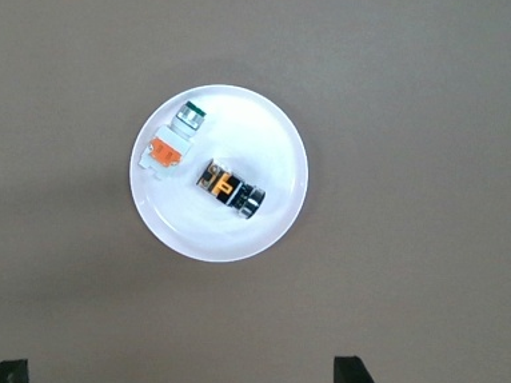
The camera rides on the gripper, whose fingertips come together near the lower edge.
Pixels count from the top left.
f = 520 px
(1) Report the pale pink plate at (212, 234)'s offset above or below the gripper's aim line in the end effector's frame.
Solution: Down: 1.8 in
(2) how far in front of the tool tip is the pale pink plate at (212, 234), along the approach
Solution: 15.4 in
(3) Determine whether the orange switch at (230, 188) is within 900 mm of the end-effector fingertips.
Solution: Yes
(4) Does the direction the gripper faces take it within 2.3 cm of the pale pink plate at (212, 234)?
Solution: No
